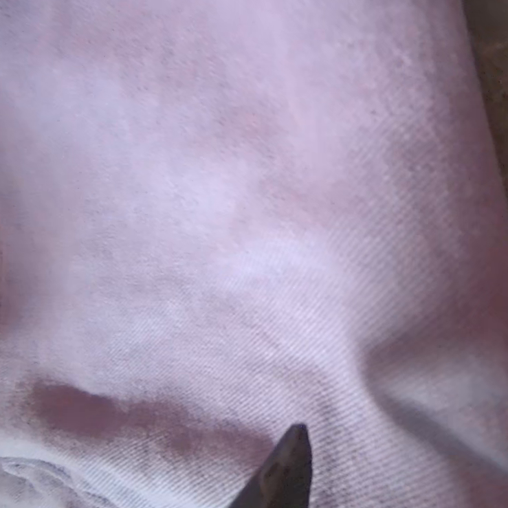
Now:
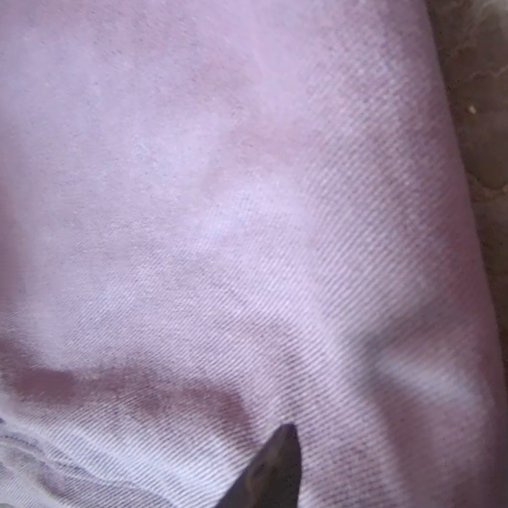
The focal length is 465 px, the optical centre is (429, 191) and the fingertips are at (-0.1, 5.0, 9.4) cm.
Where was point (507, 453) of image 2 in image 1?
out of view
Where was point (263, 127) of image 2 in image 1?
[297, 181]
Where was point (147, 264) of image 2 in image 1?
[176, 300]
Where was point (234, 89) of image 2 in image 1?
[264, 136]
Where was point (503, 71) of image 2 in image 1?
out of view
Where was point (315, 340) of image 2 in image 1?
[352, 393]
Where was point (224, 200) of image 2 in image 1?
[254, 247]
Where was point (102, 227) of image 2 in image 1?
[131, 259]
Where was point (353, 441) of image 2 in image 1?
[394, 505]
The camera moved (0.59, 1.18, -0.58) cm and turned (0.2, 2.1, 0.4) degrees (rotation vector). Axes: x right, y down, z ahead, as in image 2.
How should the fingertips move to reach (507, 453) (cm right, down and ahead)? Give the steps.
Match in image 1: out of view, so can't triangulate
Estimated depth ~ 10.6 cm
Right of the camera ~ 1.8 cm
Down from the camera ~ 5.6 cm
From the fingertips = (right, down, depth) - fingertips = (1.8, 5.6, 10.6) - (-0.1, 5.0, 9.4) = (1.9, 0.6, 1.2) cm
Would the fingertips close on that exact spot? maybe
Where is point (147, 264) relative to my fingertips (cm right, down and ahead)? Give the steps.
Match in image 1: (176, 300)
Lens distortion: small, but non-square pixels can throw off triangulation
Estimated depth ~ 14.6 cm
Right of the camera = (x - centre x) * depth / focal length = (147 - 429) * 14.6 / 465 = -8.9 cm
Down from the camera = (y - centre y) * depth / focal length = (264 - 191) * 14.6 / 465 = 2.3 cm
From the fingertips = (right, down, depth) - fingertips = (-8.9, 2.3, 14.6) - (-0.1, 5.0, 9.4) = (-8.8, -2.7, 5.2) cm
Would the fingertips close on that exact spot? no
